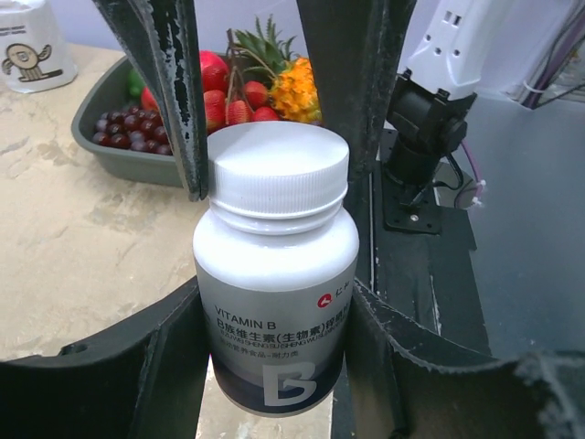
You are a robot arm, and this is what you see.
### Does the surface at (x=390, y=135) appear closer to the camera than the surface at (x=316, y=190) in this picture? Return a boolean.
false

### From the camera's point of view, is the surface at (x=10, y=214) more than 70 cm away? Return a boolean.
false

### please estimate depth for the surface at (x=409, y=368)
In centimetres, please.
6.1 cm

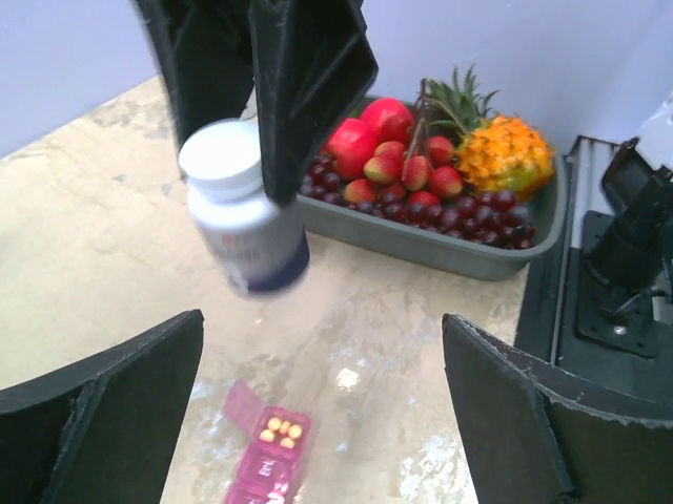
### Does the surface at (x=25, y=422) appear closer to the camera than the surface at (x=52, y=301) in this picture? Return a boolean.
true

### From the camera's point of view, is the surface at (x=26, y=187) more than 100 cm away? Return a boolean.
false

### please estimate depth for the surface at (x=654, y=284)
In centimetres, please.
40.7 cm

